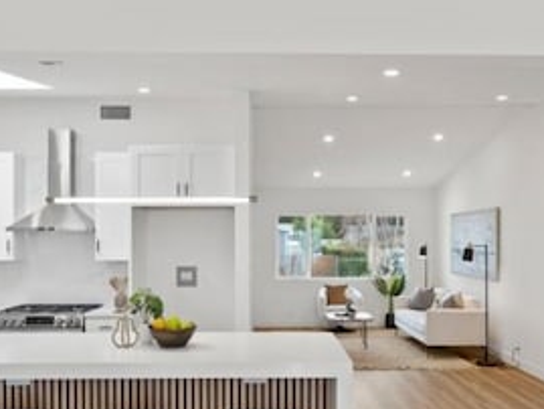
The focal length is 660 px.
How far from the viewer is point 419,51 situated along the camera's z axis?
328 cm

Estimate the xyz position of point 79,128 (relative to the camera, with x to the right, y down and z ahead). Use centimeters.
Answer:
(-174, -68, 613)

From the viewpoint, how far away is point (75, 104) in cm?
615

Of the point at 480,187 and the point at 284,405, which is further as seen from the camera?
the point at 480,187

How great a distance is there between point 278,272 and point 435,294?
2772 millimetres

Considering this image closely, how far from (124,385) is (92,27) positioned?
6.06 ft

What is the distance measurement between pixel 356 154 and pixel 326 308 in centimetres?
255

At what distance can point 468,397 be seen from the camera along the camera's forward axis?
6.40m

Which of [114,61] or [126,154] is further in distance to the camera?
[126,154]

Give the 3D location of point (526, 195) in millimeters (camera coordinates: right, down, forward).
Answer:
(2904, -92, 7558)

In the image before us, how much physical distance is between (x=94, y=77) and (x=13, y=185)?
4.72ft

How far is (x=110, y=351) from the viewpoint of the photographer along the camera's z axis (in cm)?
355

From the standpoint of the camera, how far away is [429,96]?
6.70 metres

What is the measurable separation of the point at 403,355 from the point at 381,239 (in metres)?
3.04

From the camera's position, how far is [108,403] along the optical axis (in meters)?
3.55

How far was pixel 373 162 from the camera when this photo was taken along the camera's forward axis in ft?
32.4

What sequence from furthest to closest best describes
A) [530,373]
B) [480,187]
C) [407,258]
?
[407,258]
[480,187]
[530,373]

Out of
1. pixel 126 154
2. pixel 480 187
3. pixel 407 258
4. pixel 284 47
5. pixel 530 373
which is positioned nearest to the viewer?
pixel 284 47

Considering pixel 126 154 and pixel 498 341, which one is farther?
pixel 498 341

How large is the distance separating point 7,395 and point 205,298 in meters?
2.70

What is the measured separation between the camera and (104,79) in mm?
5260

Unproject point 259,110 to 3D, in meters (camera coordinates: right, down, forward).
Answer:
(-0.14, -1.10, 8.01)

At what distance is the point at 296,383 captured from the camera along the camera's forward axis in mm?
3557
